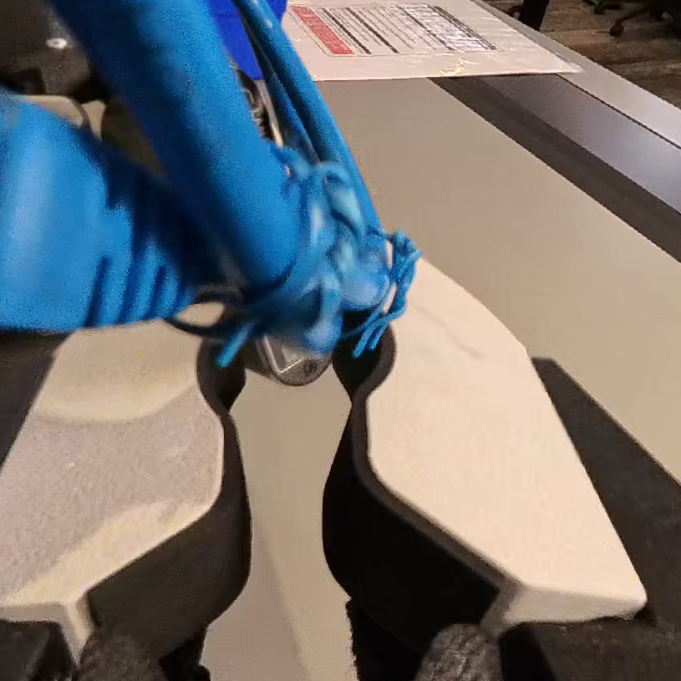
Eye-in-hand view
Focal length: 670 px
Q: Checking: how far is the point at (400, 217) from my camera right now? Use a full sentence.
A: The estimated depth of the point at (400, 217) from the camera is 386 mm.
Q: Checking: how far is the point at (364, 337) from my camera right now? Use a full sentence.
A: The estimated depth of the point at (364, 337) from the camera is 100 mm.
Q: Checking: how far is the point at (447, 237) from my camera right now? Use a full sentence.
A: The estimated depth of the point at (447, 237) from the camera is 378 mm.
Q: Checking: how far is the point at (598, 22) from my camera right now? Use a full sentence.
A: The estimated depth of the point at (598, 22) from the camera is 3825 mm.
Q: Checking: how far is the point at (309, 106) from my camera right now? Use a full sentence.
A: The estimated depth of the point at (309, 106) from the camera is 103 mm.
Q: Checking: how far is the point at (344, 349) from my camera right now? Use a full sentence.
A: The estimated depth of the point at (344, 349) from the camera is 106 mm.
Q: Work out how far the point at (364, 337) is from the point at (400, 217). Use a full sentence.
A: The segment joining the point at (364, 337) and the point at (400, 217) has a length of 296 mm.
